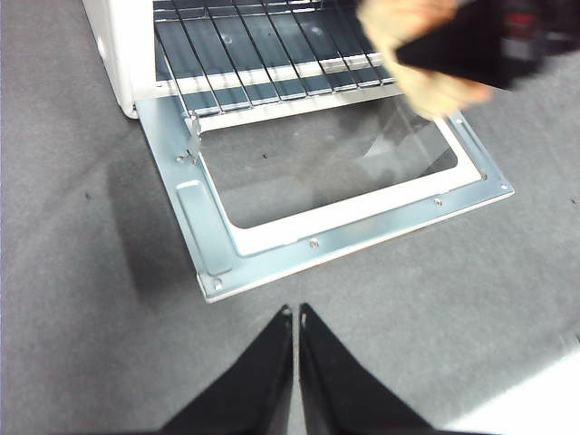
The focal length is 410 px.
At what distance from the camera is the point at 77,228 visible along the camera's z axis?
297mm

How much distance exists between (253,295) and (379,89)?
0.833 ft

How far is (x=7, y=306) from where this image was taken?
264 millimetres

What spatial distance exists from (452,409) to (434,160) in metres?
0.236

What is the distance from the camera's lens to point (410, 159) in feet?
1.377

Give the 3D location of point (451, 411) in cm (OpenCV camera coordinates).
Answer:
(11.8, 14.8, 31.5)

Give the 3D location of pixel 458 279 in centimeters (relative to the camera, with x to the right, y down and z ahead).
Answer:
(14.5, 5.5, 37.1)

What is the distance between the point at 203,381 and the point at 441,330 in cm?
19.5

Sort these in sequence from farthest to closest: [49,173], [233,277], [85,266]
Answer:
[49,173] → [85,266] → [233,277]

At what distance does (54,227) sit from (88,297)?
0.191 feet

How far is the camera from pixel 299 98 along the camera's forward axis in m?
0.365

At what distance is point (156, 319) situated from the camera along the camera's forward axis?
28.6 cm

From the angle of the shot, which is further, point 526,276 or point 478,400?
point 526,276

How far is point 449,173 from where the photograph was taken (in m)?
0.370

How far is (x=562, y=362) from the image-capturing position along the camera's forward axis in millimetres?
362

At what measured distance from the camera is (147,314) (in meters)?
0.285
